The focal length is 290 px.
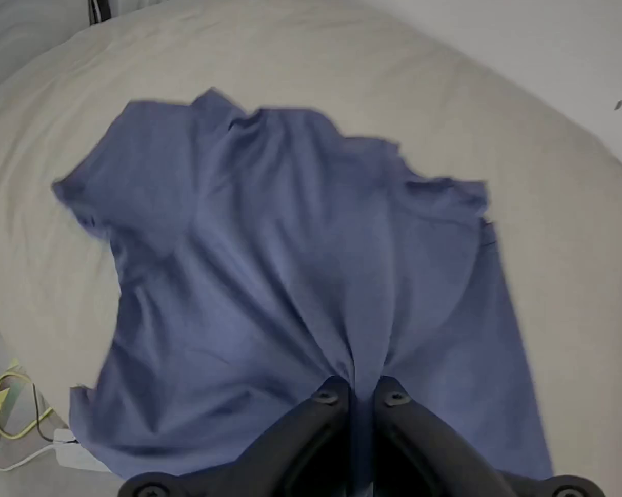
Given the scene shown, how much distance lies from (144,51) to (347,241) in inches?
18.84

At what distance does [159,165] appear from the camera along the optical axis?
230mm

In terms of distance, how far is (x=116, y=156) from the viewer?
232 millimetres

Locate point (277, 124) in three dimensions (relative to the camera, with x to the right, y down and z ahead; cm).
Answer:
(-3.7, -12.2, 27.2)

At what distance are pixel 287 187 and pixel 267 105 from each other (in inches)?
5.61

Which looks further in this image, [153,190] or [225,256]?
[153,190]

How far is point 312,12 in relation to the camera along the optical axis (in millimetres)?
598

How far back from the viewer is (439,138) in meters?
0.331

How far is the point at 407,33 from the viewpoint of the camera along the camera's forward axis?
2.174 ft

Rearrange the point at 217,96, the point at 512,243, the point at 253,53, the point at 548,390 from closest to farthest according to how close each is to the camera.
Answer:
the point at 548,390 → the point at 512,243 → the point at 217,96 → the point at 253,53

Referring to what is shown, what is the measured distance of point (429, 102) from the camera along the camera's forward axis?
0.382 m

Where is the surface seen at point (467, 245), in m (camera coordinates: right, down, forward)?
(0.137, -0.003, 0.230)

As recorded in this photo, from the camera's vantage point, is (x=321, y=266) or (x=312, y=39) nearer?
(x=321, y=266)

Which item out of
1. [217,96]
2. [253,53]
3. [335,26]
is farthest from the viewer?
[335,26]

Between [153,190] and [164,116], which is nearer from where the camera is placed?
[153,190]

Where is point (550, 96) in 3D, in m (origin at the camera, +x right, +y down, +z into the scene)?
(0.810, -0.554, 0.684)

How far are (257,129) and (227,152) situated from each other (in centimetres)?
4.5

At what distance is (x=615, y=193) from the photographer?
413mm

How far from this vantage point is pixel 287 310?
174 mm

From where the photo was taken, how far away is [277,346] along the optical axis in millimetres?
161

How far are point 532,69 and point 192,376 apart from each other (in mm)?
1181

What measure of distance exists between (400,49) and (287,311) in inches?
24.68

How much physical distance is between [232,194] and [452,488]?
0.215 metres
